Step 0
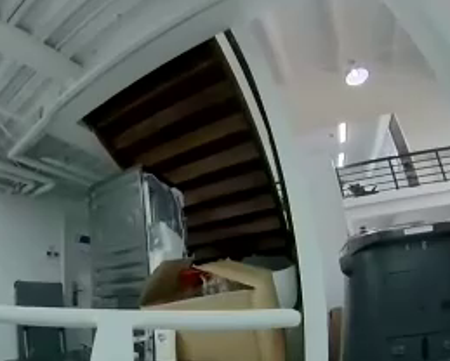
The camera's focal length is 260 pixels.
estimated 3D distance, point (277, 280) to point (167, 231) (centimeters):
76
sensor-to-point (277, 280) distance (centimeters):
167
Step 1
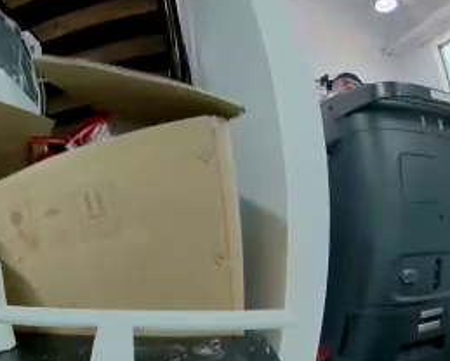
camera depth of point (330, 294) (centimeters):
75
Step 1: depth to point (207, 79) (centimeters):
147
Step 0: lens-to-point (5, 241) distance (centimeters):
209
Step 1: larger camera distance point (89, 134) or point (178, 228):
point (89, 134)
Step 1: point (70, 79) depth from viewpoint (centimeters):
32
